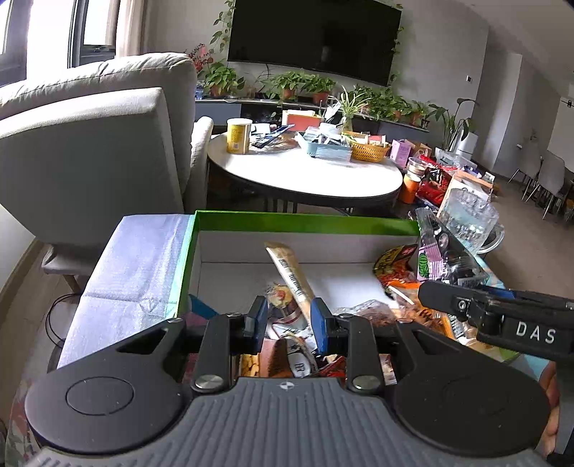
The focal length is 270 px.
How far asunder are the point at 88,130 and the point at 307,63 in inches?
92.71

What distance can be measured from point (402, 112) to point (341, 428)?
9.540 ft

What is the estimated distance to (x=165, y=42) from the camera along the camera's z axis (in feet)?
5.66

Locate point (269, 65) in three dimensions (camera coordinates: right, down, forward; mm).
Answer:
(-154, -1614, 2098)

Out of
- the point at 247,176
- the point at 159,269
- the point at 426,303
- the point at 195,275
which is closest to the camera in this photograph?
the point at 426,303

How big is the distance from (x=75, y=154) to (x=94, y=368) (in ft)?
1.67

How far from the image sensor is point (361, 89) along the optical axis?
2279 mm

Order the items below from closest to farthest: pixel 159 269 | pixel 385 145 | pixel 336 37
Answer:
1. pixel 159 269
2. pixel 385 145
3. pixel 336 37

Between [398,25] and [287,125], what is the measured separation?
7.285ft

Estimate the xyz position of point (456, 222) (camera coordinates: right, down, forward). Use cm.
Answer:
(24.4, -2.6, 33.1)

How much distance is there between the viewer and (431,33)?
6.456ft

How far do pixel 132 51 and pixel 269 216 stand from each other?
2.21 m

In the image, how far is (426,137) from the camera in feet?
8.71

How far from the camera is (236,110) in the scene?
2108 mm

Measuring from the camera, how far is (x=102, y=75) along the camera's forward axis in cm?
35.2

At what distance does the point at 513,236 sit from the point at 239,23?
3.08m

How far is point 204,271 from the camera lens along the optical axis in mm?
288

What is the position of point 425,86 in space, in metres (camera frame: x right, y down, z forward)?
(1.570, -1.743, 2.373)

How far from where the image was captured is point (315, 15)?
1.80 m

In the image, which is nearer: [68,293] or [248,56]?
[68,293]

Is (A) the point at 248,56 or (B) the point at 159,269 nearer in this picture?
(B) the point at 159,269

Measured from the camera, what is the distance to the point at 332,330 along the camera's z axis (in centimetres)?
10.3

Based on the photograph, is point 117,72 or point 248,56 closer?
point 117,72
